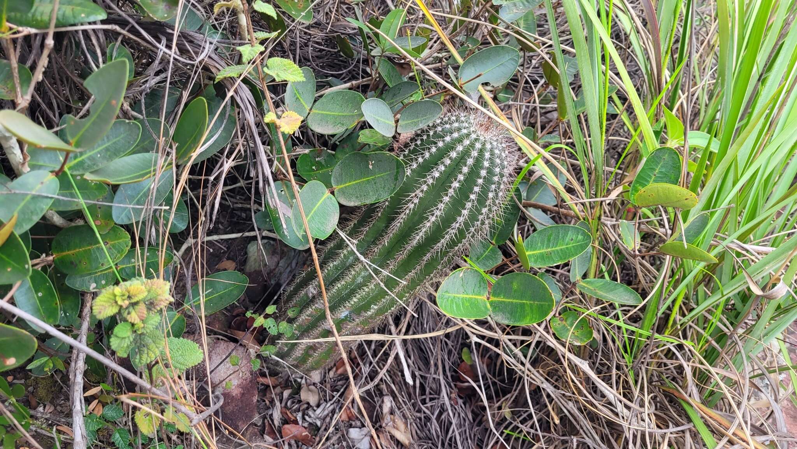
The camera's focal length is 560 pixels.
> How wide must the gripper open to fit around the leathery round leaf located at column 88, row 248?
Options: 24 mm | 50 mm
50 mm
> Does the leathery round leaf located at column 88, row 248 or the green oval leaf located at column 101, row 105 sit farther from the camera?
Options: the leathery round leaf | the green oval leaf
the leathery round leaf
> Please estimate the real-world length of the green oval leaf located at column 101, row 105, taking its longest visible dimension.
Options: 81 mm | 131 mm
81 mm
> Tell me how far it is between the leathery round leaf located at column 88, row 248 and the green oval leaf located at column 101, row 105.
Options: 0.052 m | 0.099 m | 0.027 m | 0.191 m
0.191 m
